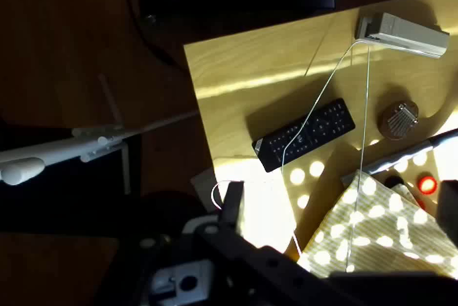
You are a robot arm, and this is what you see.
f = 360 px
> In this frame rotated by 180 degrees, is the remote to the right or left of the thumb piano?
right
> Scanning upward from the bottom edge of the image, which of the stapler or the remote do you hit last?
the stapler
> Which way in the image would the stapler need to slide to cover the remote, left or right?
left
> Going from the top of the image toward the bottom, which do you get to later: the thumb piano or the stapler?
the thumb piano
